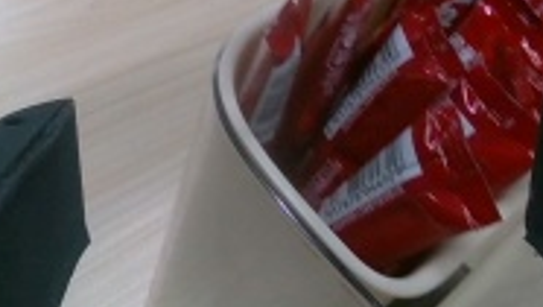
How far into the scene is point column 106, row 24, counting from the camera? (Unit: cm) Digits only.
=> 34.0
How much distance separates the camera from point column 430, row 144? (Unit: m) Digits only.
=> 0.134
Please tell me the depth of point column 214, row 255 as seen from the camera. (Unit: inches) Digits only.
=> 6.5
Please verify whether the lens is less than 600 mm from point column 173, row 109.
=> yes
